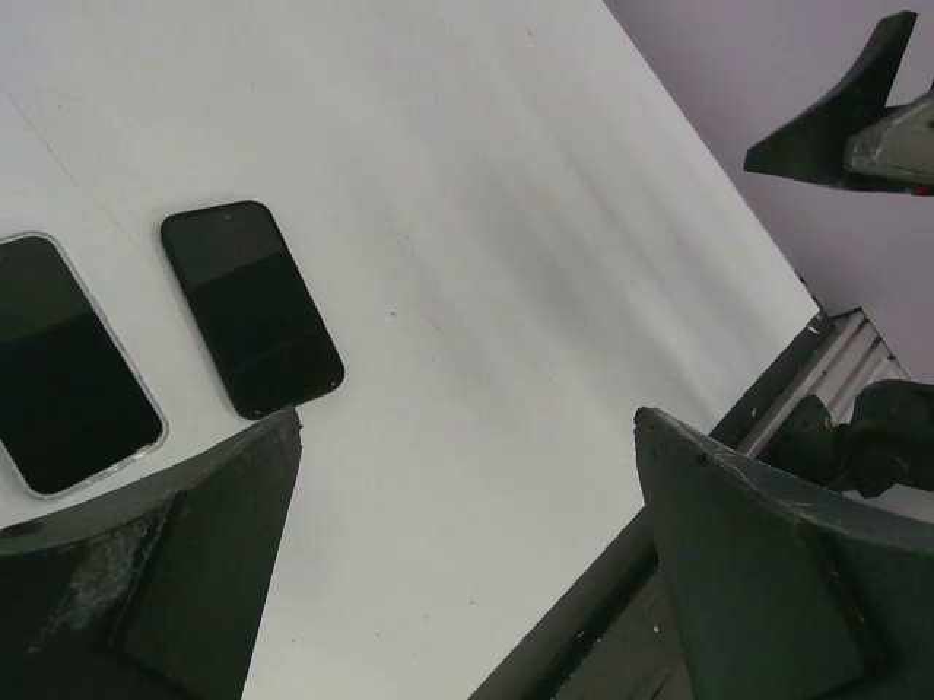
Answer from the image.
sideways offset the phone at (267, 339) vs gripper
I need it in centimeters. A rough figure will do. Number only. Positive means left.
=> 13
